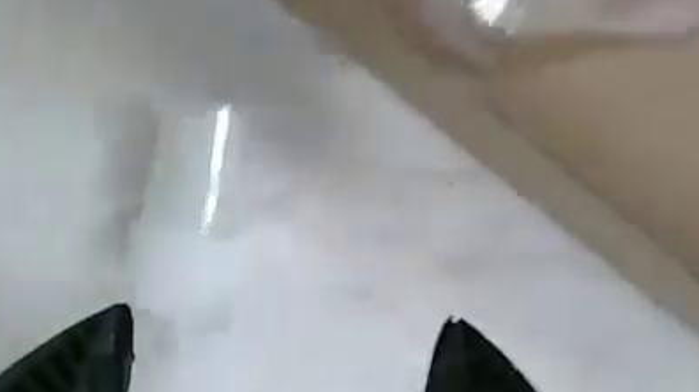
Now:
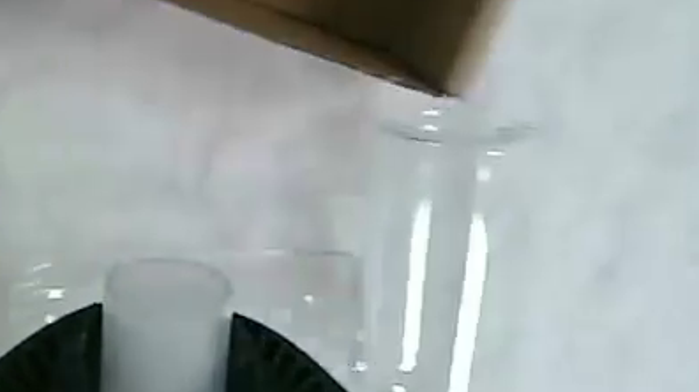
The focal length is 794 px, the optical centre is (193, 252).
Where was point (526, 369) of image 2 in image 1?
out of view
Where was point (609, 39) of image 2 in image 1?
out of view
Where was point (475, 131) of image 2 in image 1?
out of view
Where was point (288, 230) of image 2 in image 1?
out of view
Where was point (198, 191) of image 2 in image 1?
out of view
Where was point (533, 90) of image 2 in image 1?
out of view
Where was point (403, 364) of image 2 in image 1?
out of view
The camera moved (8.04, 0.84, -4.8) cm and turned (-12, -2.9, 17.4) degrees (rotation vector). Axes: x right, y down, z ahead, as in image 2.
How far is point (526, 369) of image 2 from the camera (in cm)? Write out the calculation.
In image 1: out of view, so can't triangulate
Estimated depth ~ 23.6 cm
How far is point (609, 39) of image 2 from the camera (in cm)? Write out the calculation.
In image 1: out of view, so can't triangulate
Estimated depth ~ 20.5 cm
